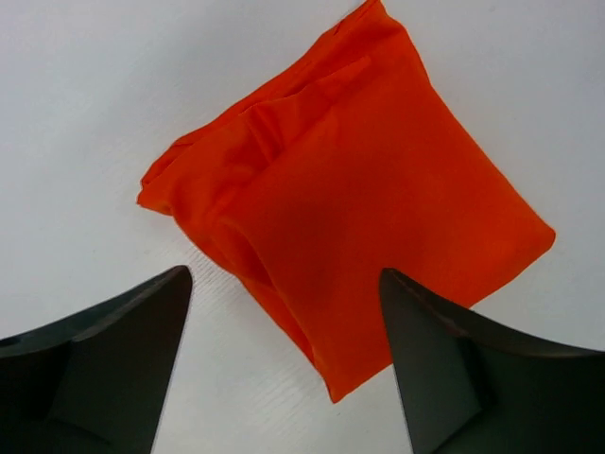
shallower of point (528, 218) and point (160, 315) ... Point (160, 315).
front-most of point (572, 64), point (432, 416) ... Point (432, 416).
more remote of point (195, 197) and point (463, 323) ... Point (195, 197).
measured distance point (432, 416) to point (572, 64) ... 0.302 m.
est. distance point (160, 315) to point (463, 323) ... 0.091 m.
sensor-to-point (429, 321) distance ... 0.096 m.
